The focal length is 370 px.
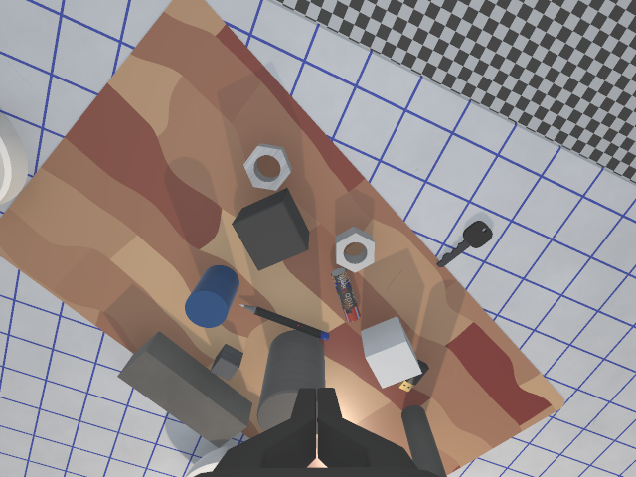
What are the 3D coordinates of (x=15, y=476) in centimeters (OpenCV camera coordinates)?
(-35.7, 28.1, 43.6)

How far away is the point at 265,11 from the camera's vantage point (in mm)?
264

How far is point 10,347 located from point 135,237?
18.8 cm

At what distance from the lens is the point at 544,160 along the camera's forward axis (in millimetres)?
302

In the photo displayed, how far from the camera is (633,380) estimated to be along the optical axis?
38.4 cm

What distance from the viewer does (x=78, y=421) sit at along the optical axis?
40.5cm

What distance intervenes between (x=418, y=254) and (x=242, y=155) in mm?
175

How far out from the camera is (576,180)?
1.010 ft

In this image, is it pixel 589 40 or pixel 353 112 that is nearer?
pixel 353 112

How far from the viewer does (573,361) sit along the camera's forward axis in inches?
14.76

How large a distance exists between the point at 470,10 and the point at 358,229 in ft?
3.012

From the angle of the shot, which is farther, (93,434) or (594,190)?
(93,434)

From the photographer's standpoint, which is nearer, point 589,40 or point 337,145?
point 337,145

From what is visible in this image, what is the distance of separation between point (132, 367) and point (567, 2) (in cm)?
123.1

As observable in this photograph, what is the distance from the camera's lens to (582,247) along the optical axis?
1.082 ft

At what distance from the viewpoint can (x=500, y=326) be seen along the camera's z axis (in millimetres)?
360

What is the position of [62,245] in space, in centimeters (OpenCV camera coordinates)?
(-22.8, 0.7, 32.9)
